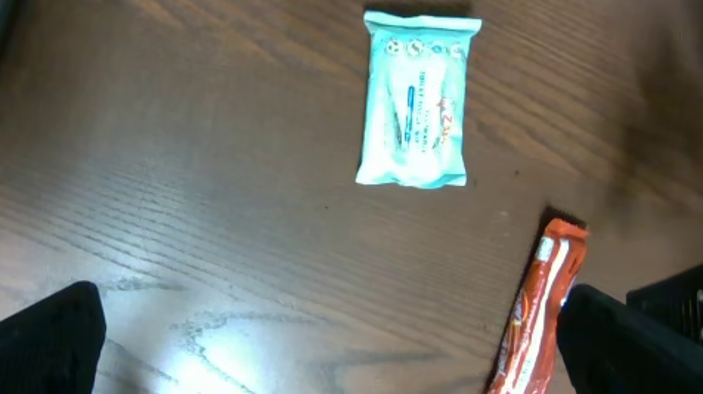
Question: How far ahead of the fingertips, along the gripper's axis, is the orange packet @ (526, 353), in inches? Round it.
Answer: 9

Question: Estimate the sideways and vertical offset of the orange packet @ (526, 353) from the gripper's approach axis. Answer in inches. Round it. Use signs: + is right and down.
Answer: +7, +11

